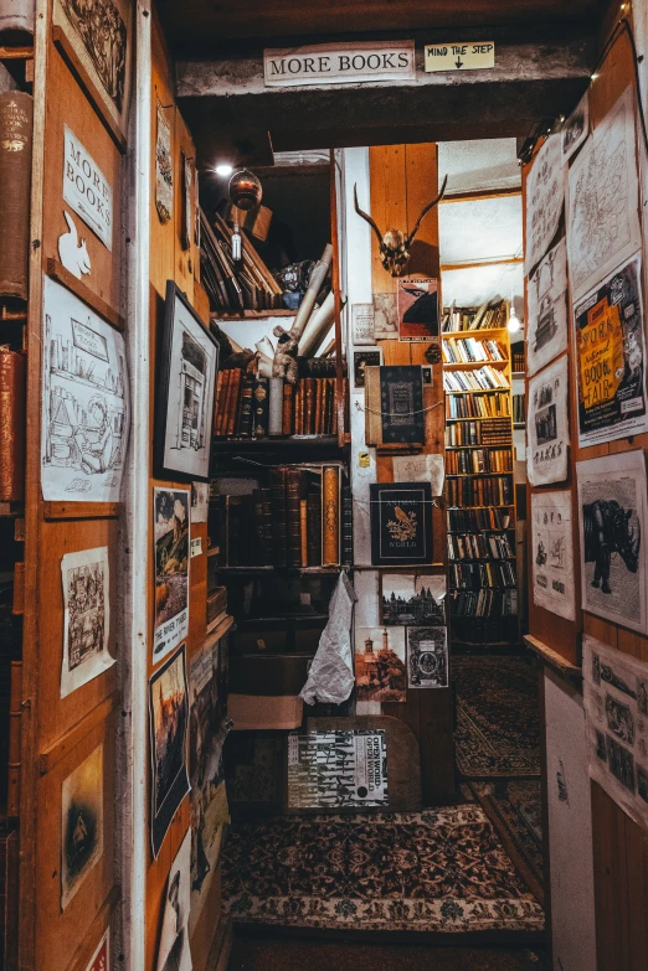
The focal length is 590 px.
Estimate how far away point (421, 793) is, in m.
1.722
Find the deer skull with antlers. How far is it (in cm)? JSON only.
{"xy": [397, 237], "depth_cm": 176.9}
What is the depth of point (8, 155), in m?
0.692
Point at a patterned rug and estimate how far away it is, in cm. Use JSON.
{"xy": [376, 874], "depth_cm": 146.3}
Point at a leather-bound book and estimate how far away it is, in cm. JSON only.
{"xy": [330, 516], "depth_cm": 175.7}
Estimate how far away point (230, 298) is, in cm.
194.5
